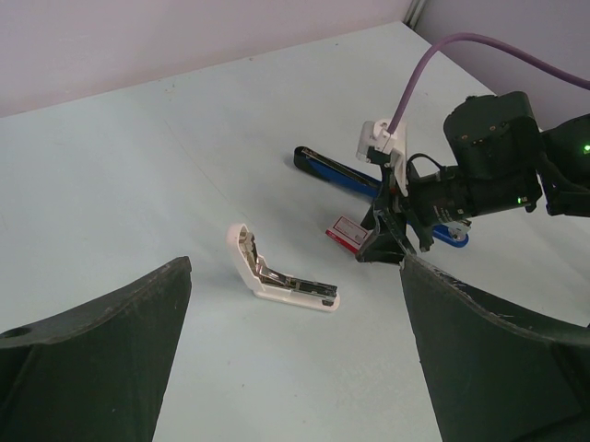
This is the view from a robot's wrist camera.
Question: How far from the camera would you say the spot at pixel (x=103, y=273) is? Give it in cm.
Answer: 40.6 cm

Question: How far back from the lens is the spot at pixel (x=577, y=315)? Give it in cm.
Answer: 51.2 cm

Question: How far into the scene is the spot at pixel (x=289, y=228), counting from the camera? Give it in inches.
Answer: 19.3 in

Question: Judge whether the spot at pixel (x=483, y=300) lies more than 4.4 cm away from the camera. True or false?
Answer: True

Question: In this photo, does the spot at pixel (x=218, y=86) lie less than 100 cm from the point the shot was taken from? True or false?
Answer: True

